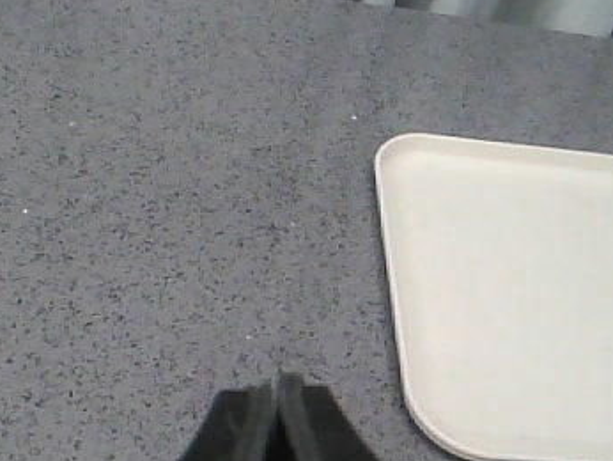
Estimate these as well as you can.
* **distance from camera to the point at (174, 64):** 552 mm
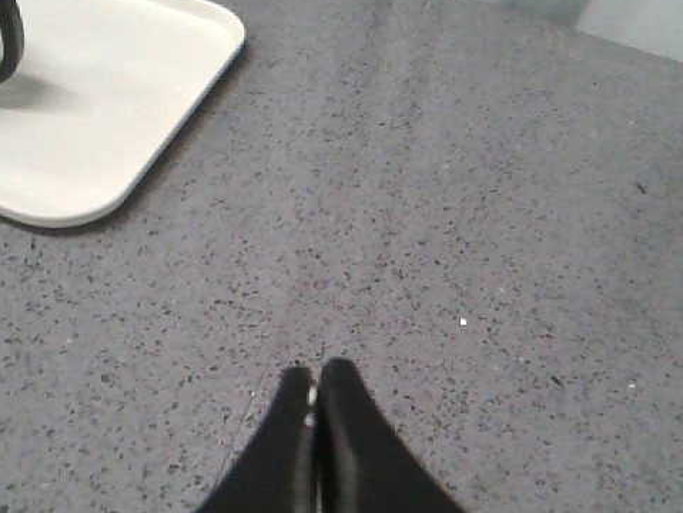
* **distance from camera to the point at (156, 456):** 257 mm
